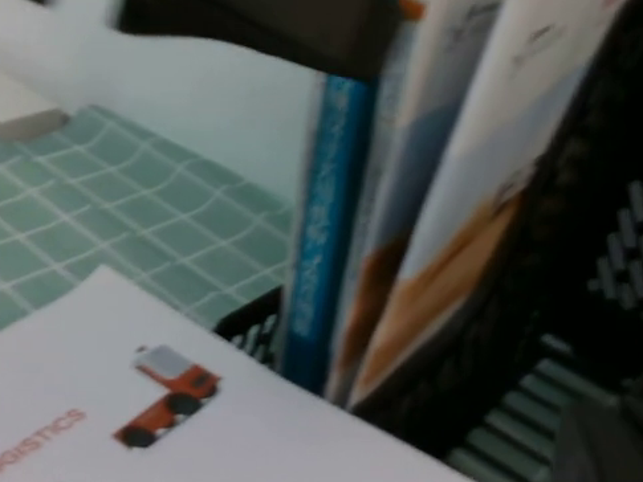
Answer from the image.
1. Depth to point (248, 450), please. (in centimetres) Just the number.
31.6
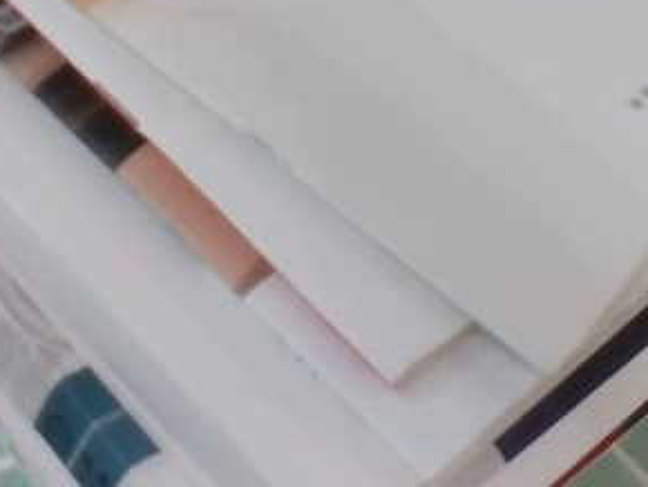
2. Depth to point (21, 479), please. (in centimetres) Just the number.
30.5
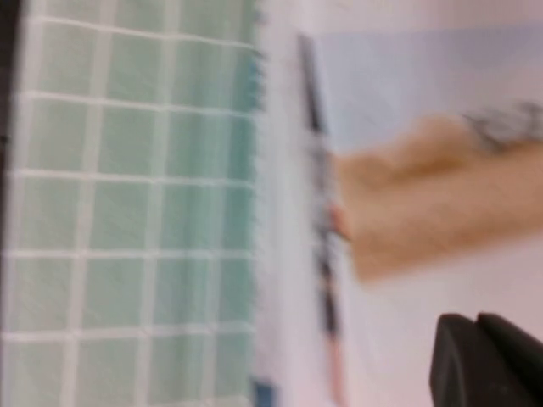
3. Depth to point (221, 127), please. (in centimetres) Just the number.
34.8
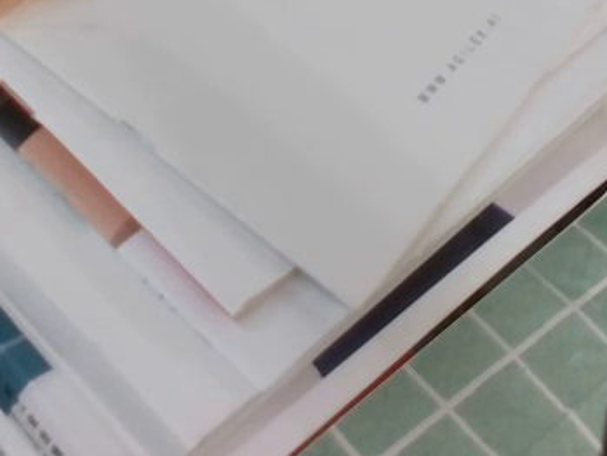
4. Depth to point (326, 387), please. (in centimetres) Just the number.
24.6
